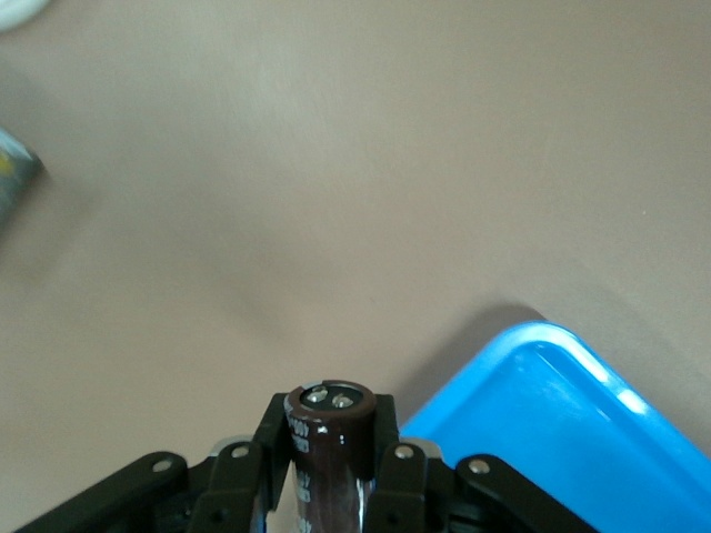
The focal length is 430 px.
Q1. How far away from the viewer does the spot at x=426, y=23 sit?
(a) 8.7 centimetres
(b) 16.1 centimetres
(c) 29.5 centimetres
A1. c

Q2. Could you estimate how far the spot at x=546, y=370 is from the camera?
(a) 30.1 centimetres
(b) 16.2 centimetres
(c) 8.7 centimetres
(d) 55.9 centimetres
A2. a

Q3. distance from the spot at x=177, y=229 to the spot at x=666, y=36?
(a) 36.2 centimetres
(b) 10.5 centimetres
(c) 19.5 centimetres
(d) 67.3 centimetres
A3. a

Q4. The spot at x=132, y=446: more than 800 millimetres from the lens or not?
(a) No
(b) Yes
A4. a

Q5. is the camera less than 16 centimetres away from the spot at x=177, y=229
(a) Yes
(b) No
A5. b

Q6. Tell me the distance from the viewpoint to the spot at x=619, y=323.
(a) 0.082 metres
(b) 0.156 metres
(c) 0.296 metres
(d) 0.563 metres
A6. c

